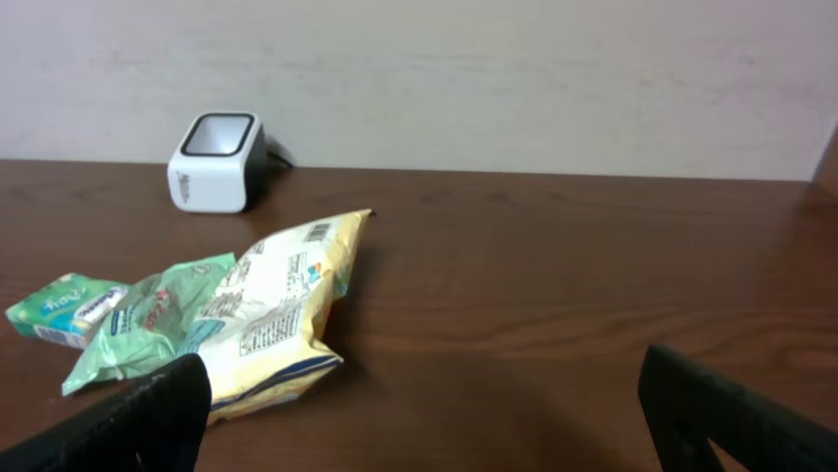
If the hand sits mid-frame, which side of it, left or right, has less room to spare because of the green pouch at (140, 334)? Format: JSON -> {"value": "left"}
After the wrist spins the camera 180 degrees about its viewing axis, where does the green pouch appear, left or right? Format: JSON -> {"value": "right"}
